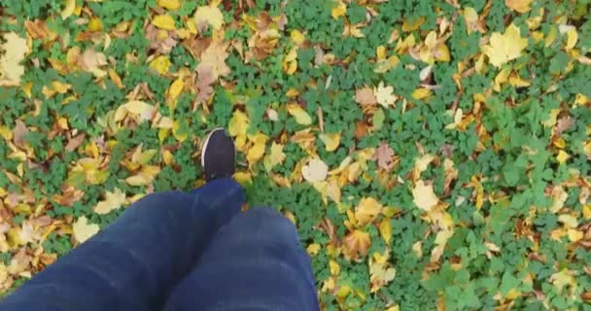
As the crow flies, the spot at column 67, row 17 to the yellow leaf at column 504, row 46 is 5 feet.
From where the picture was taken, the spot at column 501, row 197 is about 11 feet away.
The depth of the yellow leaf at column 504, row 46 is 10 feet.
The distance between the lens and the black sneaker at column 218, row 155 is 10 feet.
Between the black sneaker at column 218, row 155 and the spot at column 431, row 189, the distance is 3 feet.
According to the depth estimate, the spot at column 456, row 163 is 11 feet from the camera.
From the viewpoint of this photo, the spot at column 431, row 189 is 11 feet away.
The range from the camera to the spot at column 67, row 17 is 10 feet.
